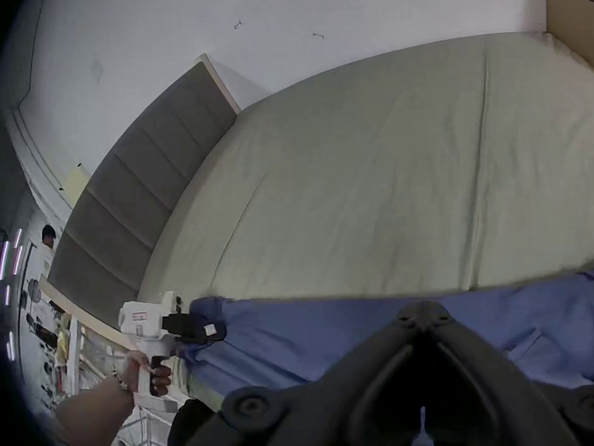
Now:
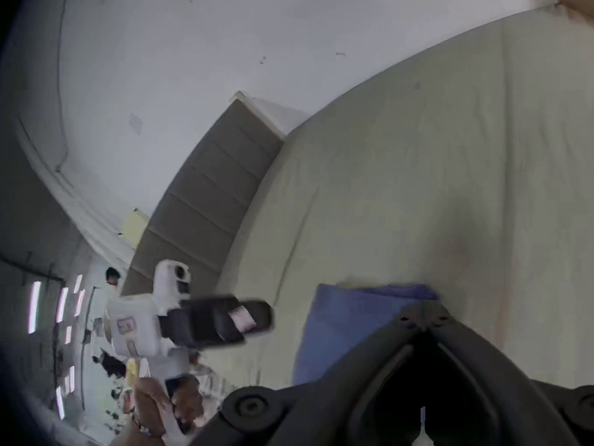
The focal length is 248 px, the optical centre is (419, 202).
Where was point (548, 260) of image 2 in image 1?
[508, 281]
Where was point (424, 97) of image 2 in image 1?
[394, 96]
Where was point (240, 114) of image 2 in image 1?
[200, 78]
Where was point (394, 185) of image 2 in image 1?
[351, 182]
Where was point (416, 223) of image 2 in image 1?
[371, 226]
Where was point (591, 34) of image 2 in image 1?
[571, 68]
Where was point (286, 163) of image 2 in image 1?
[237, 140]
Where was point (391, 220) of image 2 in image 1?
[343, 218]
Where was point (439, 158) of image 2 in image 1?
[403, 161]
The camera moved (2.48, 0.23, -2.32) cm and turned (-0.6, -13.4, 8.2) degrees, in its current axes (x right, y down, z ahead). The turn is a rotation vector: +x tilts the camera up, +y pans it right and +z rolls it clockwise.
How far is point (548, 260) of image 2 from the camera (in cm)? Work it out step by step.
In image 1: (508, 281)
Lens distortion: too large to triangulate
Depth by eye ≈ 25.9 cm
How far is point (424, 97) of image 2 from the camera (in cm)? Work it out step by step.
In image 1: (394, 96)
Lens distortion: too large to triangulate
Depth by eye ≈ 62.8 cm
